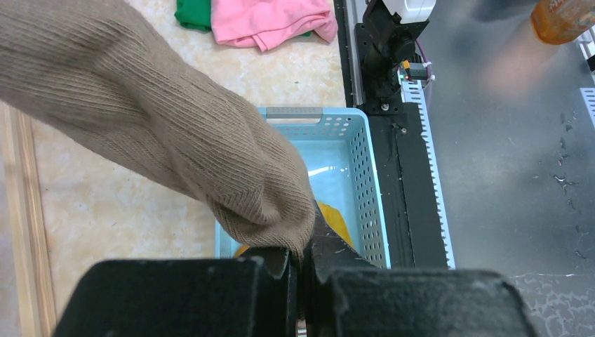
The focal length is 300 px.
<question>Does the surface at (x=140, y=250) or the surface at (x=118, y=17) sit farther from the camera? Return JSON.</question>
<answer>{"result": "surface at (x=140, y=250)"}</answer>
<question>Need depth of the surface at (x=454, y=234) from the camera. (in cm) Return JSON.</question>
<answer>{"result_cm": 48.0}</answer>
<question>For this photo, is the surface at (x=523, y=27) or the surface at (x=146, y=53) closer to the camera? Return JSON.</question>
<answer>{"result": "surface at (x=146, y=53)"}</answer>
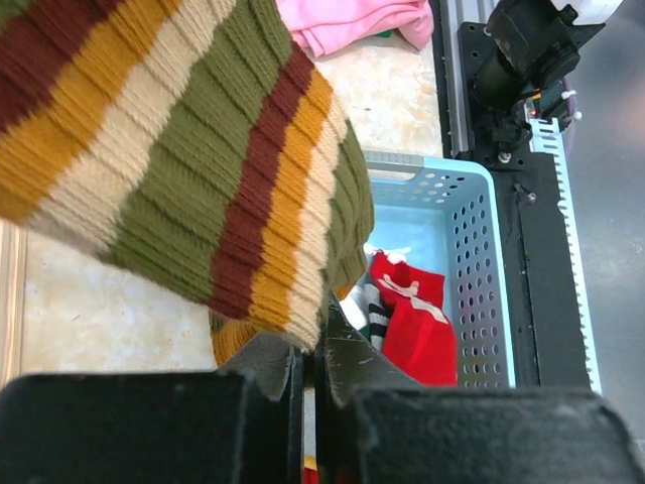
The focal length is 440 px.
<question>Does the surface at (x=577, y=39) or the surface at (x=593, y=99) sit farther from the camera? Return JSON.</question>
<answer>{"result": "surface at (x=593, y=99)"}</answer>
<question>Need depth of the surface at (x=295, y=235) from the camera. (in cm) Return JSON.</question>
<answer>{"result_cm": 9.5}</answer>
<question>For this photo, is the surface at (x=139, y=105) or the surface at (x=83, y=326) closer to the camera? Return JSON.</question>
<answer>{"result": "surface at (x=139, y=105)"}</answer>
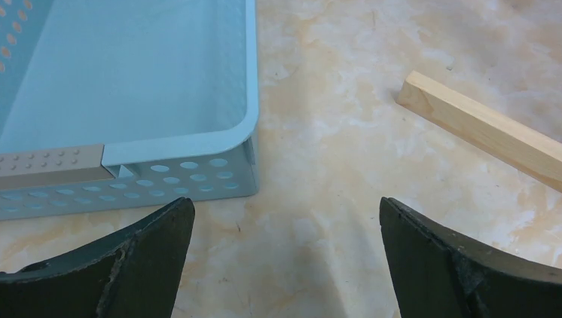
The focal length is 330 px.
<question>Need depth of the surface at (x=318, y=265) from the camera. (in cm) Return JSON.</question>
<answer>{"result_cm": 18.6}</answer>
<question>For this photo, is the surface at (x=232, y=146) or the surface at (x=398, y=105) closer to the camera? Return JSON.</question>
<answer>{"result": "surface at (x=232, y=146)"}</answer>
